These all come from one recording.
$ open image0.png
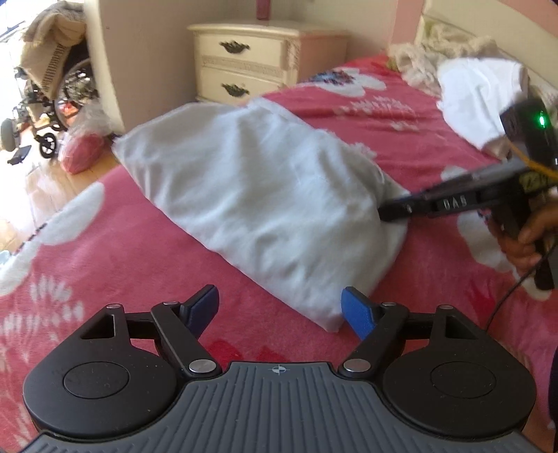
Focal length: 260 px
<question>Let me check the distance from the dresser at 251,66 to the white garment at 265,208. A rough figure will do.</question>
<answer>~0.83 m</answer>
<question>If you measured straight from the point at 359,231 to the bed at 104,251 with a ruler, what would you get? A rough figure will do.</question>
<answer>~0.22 m</answer>
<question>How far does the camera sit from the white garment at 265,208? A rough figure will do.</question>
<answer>~0.21 m</answer>
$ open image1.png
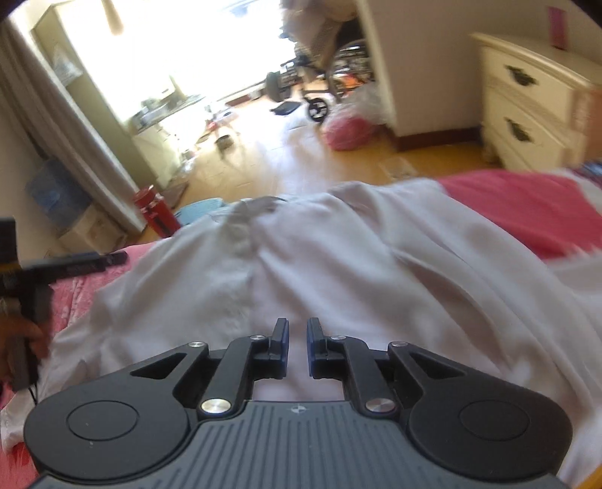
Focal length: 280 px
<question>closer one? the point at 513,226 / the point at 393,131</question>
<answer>the point at 513,226</answer>
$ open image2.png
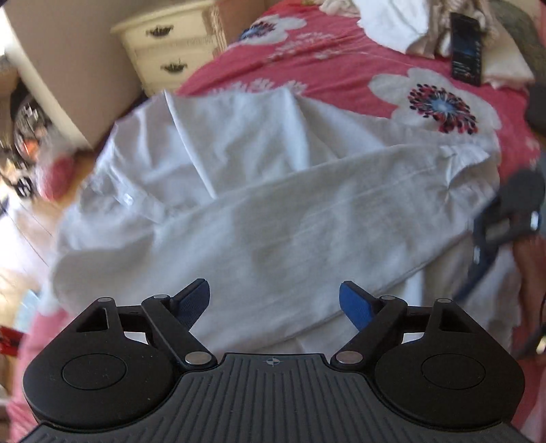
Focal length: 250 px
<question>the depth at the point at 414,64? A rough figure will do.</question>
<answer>~0.37 m</answer>
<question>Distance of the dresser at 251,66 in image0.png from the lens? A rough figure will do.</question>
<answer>~0.80 m</answer>
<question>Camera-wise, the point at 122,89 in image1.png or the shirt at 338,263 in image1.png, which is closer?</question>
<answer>the shirt at 338,263 in image1.png</answer>
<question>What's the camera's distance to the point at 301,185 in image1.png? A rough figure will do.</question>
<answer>~1.23 m</answer>
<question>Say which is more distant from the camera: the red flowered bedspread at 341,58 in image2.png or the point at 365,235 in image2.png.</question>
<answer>the red flowered bedspread at 341,58 in image2.png</answer>
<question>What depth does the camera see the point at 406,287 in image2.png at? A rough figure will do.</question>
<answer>~0.20 m</answer>
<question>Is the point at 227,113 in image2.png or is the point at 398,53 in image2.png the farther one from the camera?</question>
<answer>the point at 398,53 in image2.png</answer>
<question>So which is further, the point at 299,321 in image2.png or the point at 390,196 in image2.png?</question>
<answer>the point at 390,196 in image2.png</answer>
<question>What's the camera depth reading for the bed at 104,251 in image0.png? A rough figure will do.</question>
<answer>~0.19 m</answer>
